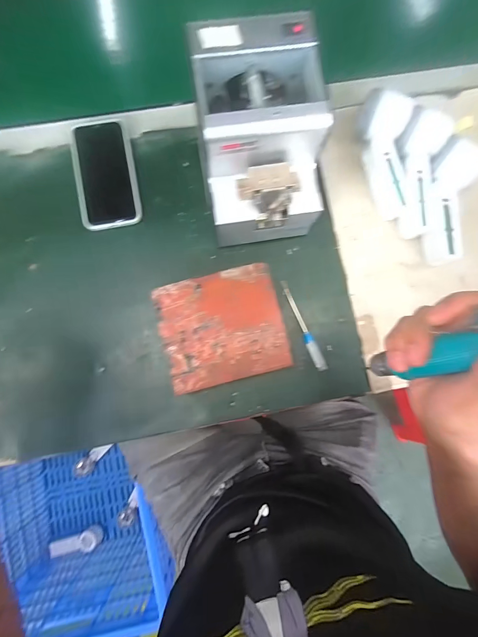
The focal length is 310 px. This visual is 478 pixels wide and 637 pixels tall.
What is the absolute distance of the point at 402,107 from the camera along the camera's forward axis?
40.5 centimetres

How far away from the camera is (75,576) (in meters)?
0.88

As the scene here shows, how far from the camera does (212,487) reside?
52.0 centimetres

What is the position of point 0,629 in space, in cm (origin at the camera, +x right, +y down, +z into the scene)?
(-20.4, 26.7, 26.9)

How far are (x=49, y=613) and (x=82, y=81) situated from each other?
50.38 inches

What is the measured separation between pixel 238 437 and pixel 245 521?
9.65 inches

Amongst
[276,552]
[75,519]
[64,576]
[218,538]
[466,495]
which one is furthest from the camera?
[75,519]

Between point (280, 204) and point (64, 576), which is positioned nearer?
point (280, 204)

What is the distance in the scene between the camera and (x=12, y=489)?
922 millimetres

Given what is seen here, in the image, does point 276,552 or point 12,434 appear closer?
point 276,552

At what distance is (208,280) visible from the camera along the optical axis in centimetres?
38.0

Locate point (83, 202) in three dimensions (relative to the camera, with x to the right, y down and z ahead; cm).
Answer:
(-20.7, -15.5, 41.9)

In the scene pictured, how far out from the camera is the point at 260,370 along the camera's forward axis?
36.8 cm

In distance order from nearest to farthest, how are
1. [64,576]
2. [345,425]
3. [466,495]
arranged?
[466,495] → [345,425] → [64,576]

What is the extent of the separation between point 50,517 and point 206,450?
0.85 meters

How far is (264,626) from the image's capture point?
0.25 metres

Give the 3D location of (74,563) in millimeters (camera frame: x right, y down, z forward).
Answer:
(-494, 736, 945)

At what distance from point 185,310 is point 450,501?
339mm

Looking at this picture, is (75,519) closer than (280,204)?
No

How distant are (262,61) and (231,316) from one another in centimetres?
26.5

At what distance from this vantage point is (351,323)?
0.42 meters

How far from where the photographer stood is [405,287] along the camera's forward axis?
422 mm

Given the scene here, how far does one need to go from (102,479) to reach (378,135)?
120.9cm
